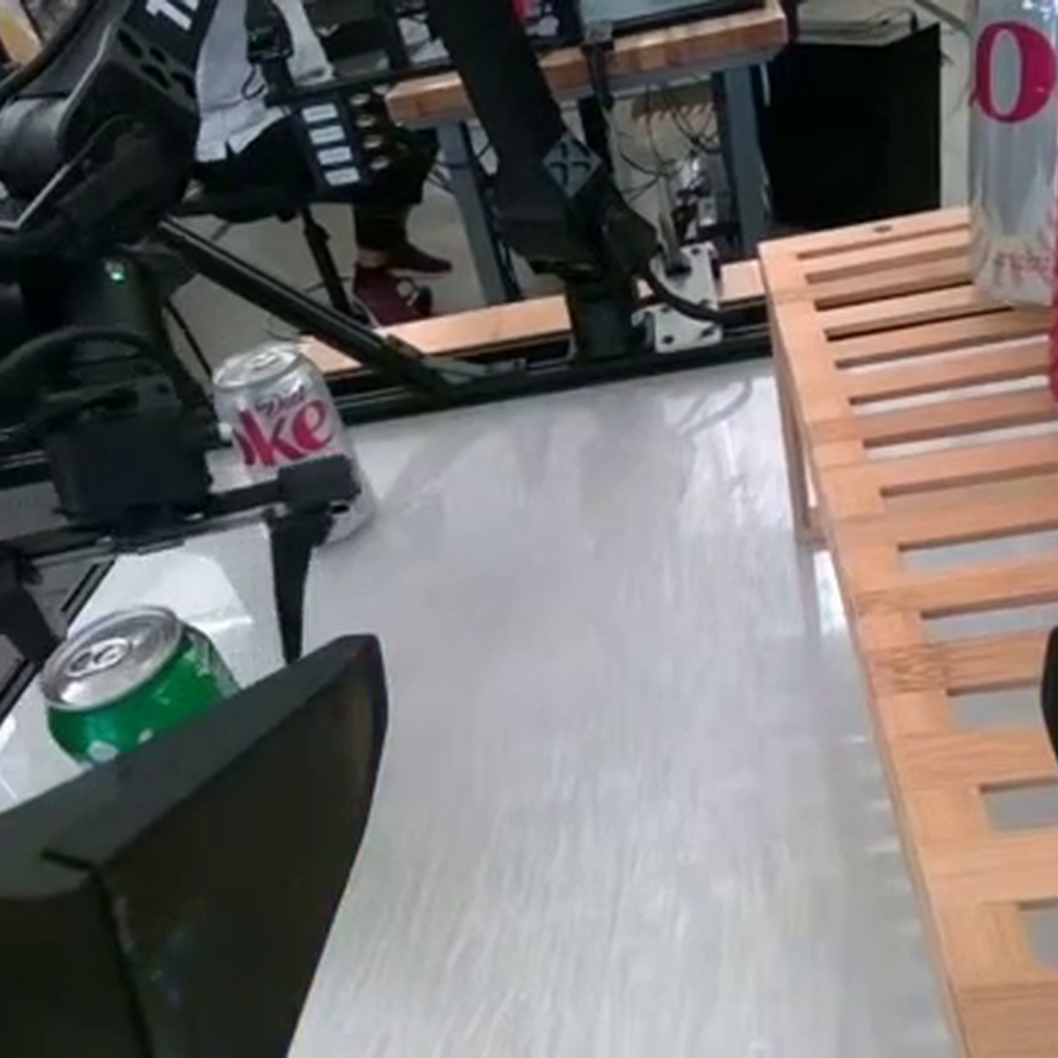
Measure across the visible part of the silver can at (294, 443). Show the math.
Real size ~ 6.4 cm
Endpoints: (244, 466), (341, 424)
Size in the image = sqrt((341 - 244)**2 + (466 - 424)**2) = 106 px
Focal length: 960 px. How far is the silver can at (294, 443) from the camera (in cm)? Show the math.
Depth = focal length * real size / size in the image = 960 * 6.4 / 106 = 58.0 cm
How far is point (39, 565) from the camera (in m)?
0.40
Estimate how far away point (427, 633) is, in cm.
54.8
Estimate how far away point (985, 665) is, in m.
0.22
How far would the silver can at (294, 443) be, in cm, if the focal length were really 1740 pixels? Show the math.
Depth = focal length * real size / size in the image = 1740 * 6.4 / 106 = 105.1 cm
